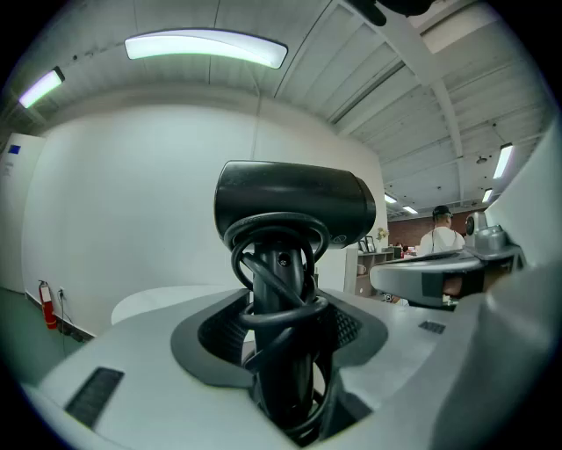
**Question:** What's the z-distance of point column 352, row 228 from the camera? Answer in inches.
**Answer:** 4.2

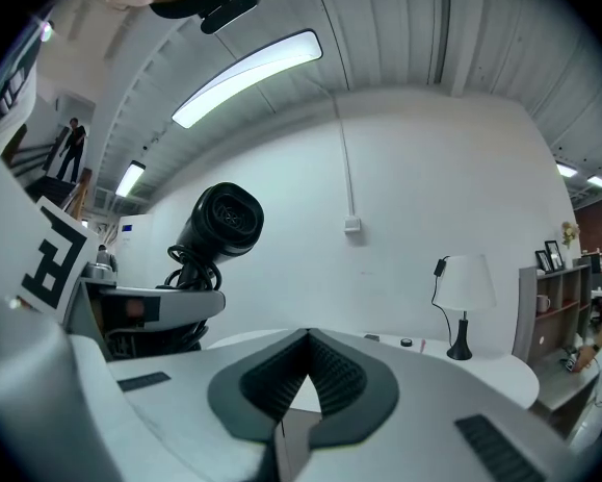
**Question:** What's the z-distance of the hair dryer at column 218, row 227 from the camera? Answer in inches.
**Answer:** 4.9

